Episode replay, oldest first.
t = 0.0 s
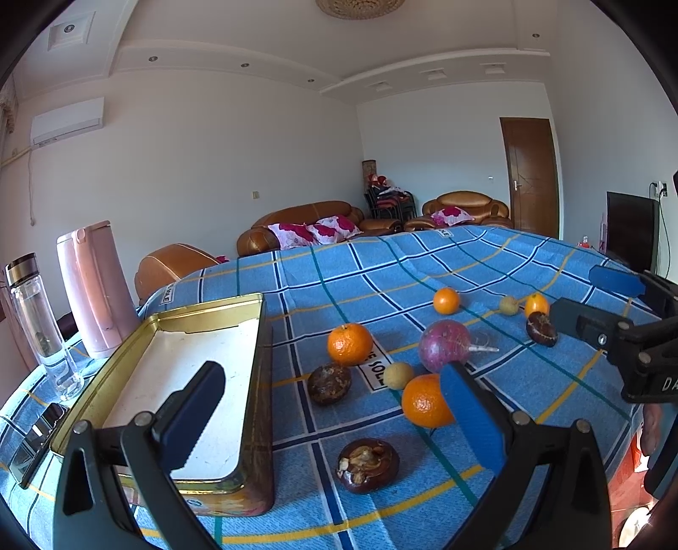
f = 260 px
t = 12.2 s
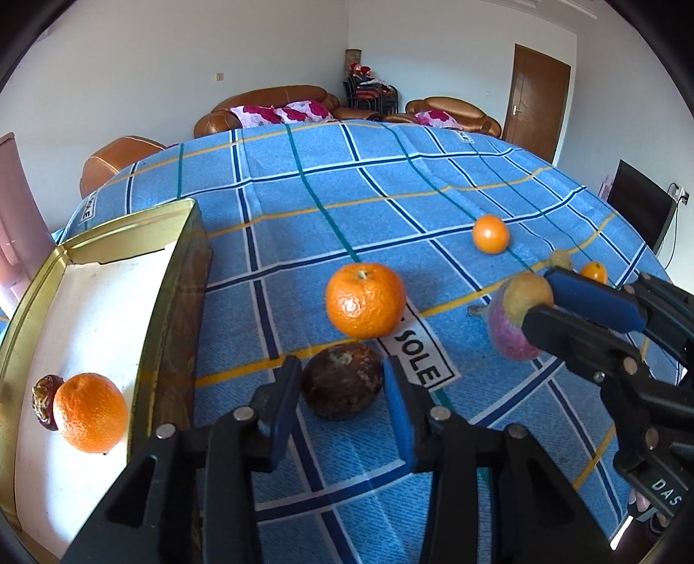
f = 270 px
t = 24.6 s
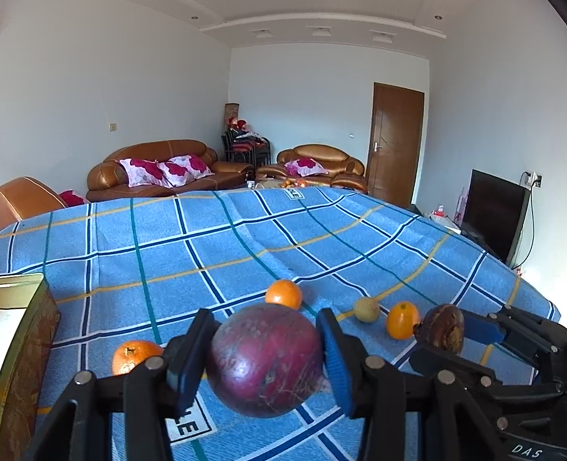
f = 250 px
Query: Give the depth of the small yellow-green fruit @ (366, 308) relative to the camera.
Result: Measured from the camera, the small yellow-green fruit @ (366, 308) is 0.24 metres away.
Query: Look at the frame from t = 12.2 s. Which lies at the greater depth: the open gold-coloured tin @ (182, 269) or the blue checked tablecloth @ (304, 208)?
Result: Comparing the blue checked tablecloth @ (304, 208) and the open gold-coloured tin @ (182, 269), the more distant object is the blue checked tablecloth.
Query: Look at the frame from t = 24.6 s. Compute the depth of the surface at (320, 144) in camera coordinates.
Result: The distance between the lens and the surface at (320, 144) is 3.81 metres.
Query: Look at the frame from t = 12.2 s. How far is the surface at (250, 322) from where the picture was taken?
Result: As far as I can tell, the surface at (250, 322) is 0.16 metres from the camera.
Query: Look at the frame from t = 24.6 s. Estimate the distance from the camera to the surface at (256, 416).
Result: The surface at (256, 416) appears at a camera distance of 0.08 metres.
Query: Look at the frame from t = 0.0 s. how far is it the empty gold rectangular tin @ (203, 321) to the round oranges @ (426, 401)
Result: The Euclidean distance from the empty gold rectangular tin @ (203, 321) to the round oranges @ (426, 401) measures 0.33 metres.
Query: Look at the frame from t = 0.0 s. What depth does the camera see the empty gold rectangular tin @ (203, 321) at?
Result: The picture puts the empty gold rectangular tin @ (203, 321) at a depth of 0.36 metres.
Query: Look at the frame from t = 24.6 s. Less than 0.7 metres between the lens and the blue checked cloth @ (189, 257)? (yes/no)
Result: yes
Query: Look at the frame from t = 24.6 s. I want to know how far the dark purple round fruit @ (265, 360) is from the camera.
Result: The distance from the camera to the dark purple round fruit @ (265, 360) is 0.08 metres.
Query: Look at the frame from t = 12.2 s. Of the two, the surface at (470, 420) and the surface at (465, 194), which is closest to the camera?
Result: Of the surface at (470, 420) and the surface at (465, 194), the camera is closer to the surface at (470, 420).
